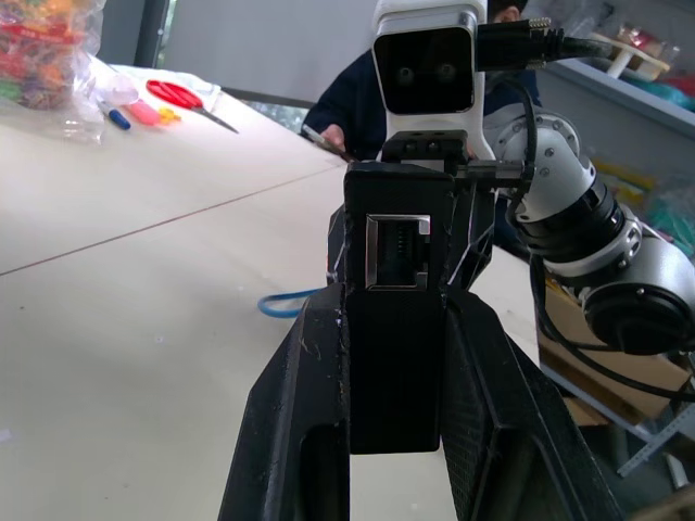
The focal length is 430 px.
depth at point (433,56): 161mm
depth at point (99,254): 316mm
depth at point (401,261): 88mm
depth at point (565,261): 288mm
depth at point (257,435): 61mm
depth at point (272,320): 335mm
